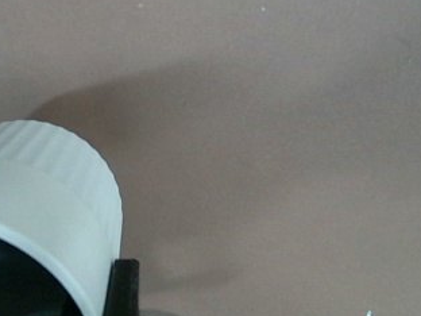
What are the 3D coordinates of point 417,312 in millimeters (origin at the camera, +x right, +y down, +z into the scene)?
(97, 72, 271)

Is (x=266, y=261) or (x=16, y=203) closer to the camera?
(x=16, y=203)

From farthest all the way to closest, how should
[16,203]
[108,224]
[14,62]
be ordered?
[14,62] → [108,224] → [16,203]

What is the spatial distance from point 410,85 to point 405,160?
34 mm

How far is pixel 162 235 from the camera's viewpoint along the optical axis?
0.249 metres

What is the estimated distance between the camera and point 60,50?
217mm

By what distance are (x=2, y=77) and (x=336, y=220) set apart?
0.165m

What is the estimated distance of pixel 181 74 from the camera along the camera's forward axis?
0.740 ft

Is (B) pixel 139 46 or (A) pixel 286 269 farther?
(A) pixel 286 269

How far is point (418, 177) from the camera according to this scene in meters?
0.248

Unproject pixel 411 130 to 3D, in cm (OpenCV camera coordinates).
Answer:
(8.7, -1.3, 24.1)

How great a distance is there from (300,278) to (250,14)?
0.126m

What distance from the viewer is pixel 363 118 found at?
0.238 m

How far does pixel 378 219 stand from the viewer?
9.99 inches

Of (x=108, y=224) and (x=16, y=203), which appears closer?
(x=16, y=203)

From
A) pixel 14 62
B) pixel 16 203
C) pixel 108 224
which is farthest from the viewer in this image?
pixel 14 62

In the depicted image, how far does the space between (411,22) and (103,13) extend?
130mm

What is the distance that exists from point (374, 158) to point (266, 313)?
0.296 ft

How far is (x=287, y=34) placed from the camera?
0.223 meters

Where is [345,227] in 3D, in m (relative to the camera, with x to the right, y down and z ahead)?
(0.060, 0.031, 0.254)

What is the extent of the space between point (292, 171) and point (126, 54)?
0.091 metres

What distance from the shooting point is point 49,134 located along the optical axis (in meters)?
0.180

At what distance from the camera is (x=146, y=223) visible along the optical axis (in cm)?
24.6
